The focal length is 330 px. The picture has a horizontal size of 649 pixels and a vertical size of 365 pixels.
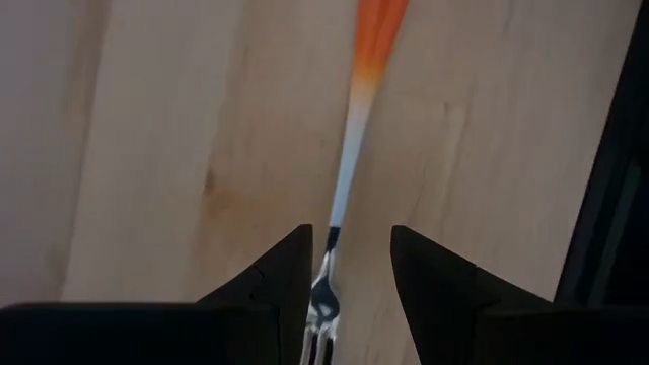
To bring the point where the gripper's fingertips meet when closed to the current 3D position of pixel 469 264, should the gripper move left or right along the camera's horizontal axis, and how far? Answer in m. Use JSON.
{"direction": "right", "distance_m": 0.023}

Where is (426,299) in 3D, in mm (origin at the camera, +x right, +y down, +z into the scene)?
(24, 27, 78)

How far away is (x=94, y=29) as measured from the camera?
11.9 cm

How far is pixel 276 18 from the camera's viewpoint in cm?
12.3

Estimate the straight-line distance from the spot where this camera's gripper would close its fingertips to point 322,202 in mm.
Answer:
27

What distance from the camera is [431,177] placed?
0.13 m

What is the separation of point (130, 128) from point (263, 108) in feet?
0.17

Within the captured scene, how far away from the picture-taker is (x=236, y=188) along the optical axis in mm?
128

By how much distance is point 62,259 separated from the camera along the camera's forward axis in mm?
127

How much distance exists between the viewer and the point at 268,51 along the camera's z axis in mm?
124

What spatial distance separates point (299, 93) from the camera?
0.414 ft

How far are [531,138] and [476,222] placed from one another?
4.1 centimetres

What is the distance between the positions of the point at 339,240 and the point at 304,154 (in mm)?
37

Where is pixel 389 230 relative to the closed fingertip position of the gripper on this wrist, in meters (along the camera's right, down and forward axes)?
(0.016, -0.001, 0.024)

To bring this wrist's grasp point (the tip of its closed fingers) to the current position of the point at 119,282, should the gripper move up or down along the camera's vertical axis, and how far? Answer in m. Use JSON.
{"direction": "down", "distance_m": 0.019}

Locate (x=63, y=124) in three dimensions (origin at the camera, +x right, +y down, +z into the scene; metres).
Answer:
(-0.099, -0.023, 0.122)

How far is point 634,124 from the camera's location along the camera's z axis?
5.27 inches

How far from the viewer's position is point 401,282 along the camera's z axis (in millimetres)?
94

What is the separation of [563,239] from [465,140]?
0.06 meters

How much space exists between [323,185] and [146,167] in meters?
0.07

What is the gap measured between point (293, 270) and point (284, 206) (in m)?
0.06

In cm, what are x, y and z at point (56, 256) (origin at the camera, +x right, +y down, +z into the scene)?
(-10.5, 2.7, 12.6)
